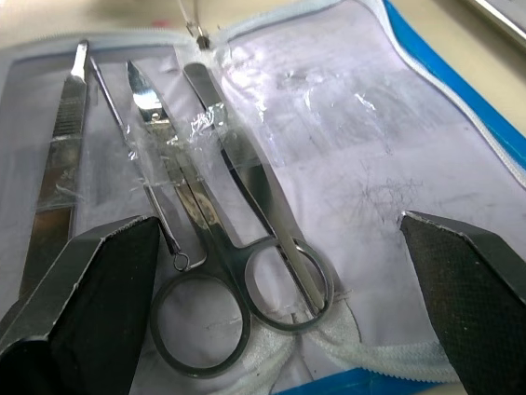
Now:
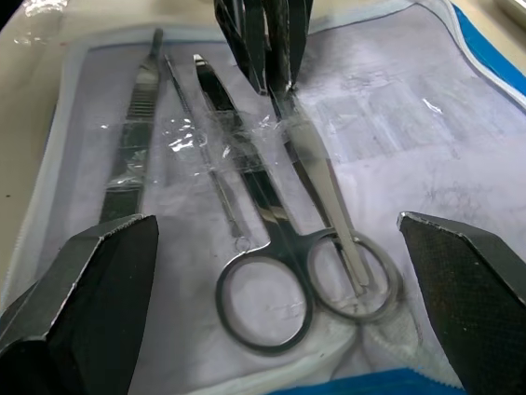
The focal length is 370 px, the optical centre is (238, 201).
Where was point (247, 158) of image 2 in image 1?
[182, 170]
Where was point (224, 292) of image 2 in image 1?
[161, 316]
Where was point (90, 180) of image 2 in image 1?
[16, 206]
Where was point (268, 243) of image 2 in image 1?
[206, 258]
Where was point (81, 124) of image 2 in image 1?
[5, 145]
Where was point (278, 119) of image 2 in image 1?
[213, 127]
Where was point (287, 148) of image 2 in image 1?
[223, 156]
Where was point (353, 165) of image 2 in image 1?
[289, 168]
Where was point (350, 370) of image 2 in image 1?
[289, 382]
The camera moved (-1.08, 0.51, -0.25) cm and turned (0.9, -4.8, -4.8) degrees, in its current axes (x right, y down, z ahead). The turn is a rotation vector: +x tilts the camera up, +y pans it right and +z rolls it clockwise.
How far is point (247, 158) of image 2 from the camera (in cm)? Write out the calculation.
Same point in image 1: (182, 170)
Lens distortion: small
With the camera's turn undone = (182, 170) rotated by (-0.9, 4.8, 4.8) degrees = (216, 173)
Disparity in x = 216 - 247 = -31 px
Pixels from centre = 216 - 238 = -22 px
Depth = (focal length * move right - pixels from centre * move ahead) / disparity = (370 * (-1.08) - (-22) * (-0.25)) / (-31) = (-399.6 - 5.5) / (-31) = -405.1 / (-31) = 13.1 cm
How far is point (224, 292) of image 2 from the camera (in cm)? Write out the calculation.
Same point in image 1: (161, 316)
Lens distortion: small
With the camera's turn undone = (161, 316) rotated by (-0.9, 4.8, 4.8) degrees = (183, 315)
Disparity in x = 183 - 224 = -41 px
Pixels from centre = 183 - 238 = -55 px
Depth = (focal length * move right - pixels from centre * move ahead) / disparity = (370 * (-1.08) - (-55) * (-0.25)) / (-41) = (-399.6 - 13.75) / (-41) = -413.35 / (-41) = 10.1 cm
